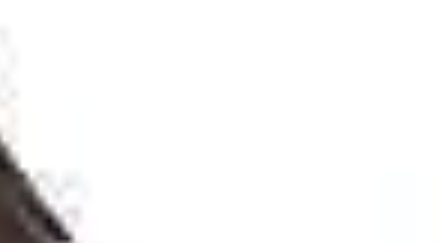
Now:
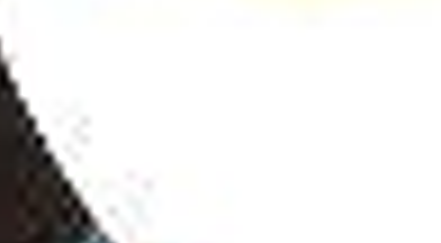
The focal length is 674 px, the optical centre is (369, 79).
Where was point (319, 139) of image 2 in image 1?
out of view
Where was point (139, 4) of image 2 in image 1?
out of view
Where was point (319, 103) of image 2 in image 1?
out of view
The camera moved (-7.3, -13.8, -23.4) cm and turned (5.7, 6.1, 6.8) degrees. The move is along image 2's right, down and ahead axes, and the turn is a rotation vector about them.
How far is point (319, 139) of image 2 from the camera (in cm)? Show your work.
Match in image 1: out of view, so can't triangulate
Estimated depth ≈ 39.4 cm
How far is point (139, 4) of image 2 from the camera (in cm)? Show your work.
Match in image 1: out of view, so can't triangulate
Estimated depth ≈ 44.7 cm
